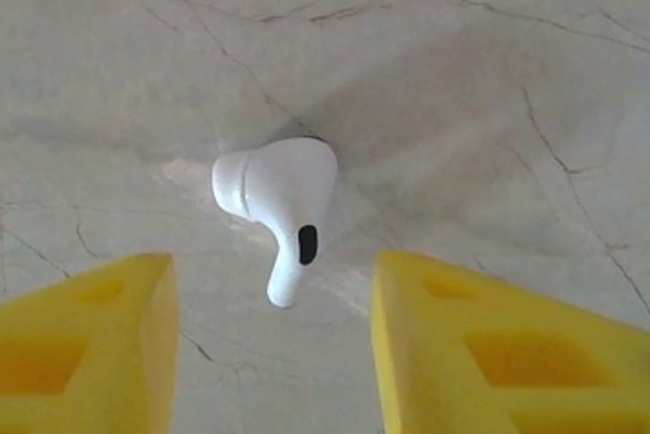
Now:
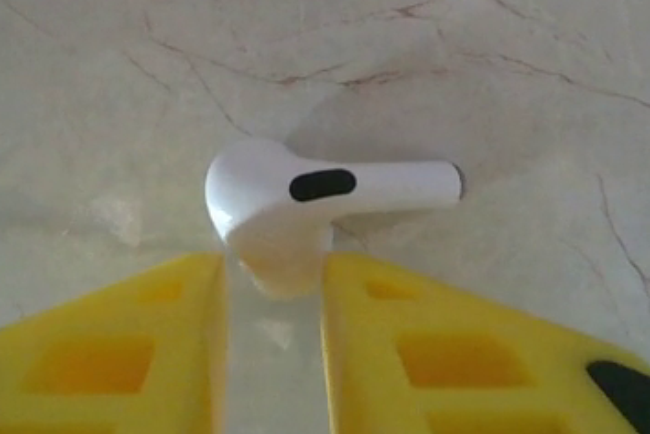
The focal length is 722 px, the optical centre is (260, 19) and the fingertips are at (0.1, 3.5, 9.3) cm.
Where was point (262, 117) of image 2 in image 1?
[250, 50]
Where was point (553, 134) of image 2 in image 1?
[482, 53]
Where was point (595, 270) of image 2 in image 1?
[526, 165]
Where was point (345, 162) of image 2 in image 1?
[318, 84]
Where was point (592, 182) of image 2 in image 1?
[517, 91]
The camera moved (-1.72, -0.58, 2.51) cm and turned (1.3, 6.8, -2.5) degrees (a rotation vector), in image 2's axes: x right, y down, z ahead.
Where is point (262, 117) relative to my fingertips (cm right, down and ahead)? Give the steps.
Same point in image 1: (250, 50)
Lens distortion: small
Without the rotation = (250, 50) rotated by (-1.3, -6.8, 2.5) degrees = (162, 64)
Disparity in x = 162 - 262 = -100 px
Pixels from centre = 162 - 260 = -98 px
Depth = (focal length * move right - pixels from centre * move ahead) / disparity = (722 * (-1.72) - (-98) * 2.51) / (-100) = (-1241.84 - (-245.98)) / (-100) = -995.86 / (-100) = 10.0 cm
Right of the camera = (x - centre x) * depth / focal length = (262 - 260) * 10.0 / 722 = 0.0 cm
Down from the camera = (y - centre y) * depth / focal length = (117 - 19) * 10.0 / 722 = 1.4 cm
Offset = (right, down, depth) - fingertips = (0.0, 1.4, 10.0) - (0.1, 3.5, 9.3) = (-0.1, -2.1, 0.7) cm
Is that point where the fingertips would close? no
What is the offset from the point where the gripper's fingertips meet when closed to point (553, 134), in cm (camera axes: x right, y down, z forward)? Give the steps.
Same point in image 1: (482, 53)
Lens distortion: small
Without the rotation = (482, 53) rotated by (-1.3, -6.8, 2.5) degrees = (389, 76)
Disparity in x = 389 - 553 = -164 px
Pixels from centre = 389 - 260 = 129 px
Depth = (focal length * move right - pixels from centre * move ahead) / disparity = (722 * (-1.72) - 129 * 2.51) / (-164) = (-1241.84 - 323.79) / (-164) = -1565.63 / (-164) = 9.5 cm
Right of the camera = (x - centre x) * depth / focal length = (553 - 260) * 9.5 / 722 = 3.9 cm
Down from the camera = (y - centre y) * depth / focal length = (134 - 19) * 9.5 / 722 = 1.5 cm
Offset = (right, down, depth) - fingertips = (3.9, 1.5, 9.5) - (0.1, 3.5, 9.3) = (3.8, -2.0, 0.2) cm
Is that point where the fingertips would close? maybe
